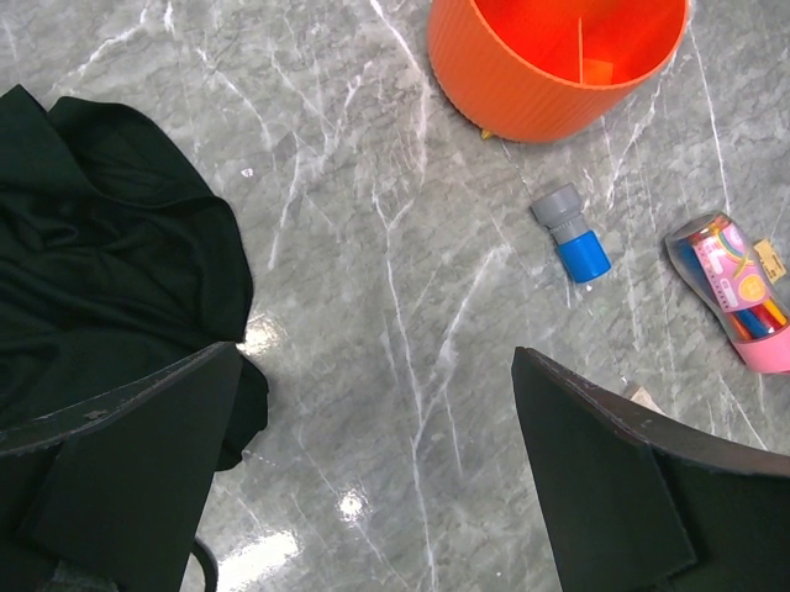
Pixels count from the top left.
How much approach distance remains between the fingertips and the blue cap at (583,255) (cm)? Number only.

15.6

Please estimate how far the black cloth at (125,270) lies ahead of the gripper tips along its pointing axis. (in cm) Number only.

10.3

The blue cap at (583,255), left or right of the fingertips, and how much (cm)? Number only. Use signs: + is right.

13.5

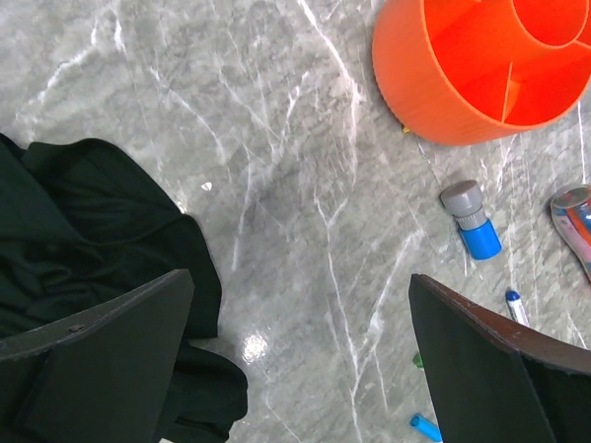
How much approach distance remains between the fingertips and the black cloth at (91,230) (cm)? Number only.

7.3

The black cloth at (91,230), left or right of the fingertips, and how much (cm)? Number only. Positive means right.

-13.6

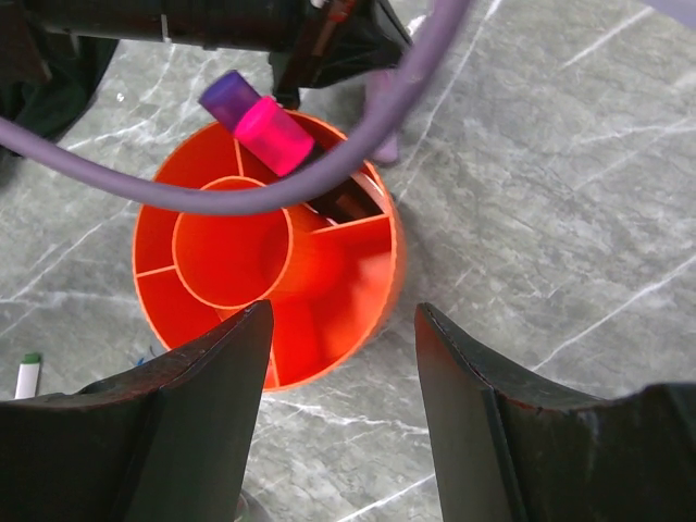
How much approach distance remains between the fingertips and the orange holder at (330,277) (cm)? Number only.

7.6

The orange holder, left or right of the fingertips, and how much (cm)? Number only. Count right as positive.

-1.1

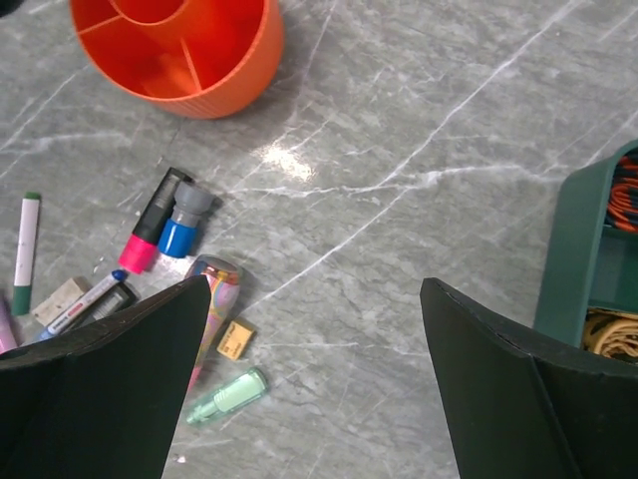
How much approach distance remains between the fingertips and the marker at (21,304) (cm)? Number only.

11.2

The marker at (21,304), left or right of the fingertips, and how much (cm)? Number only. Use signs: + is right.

-30.0

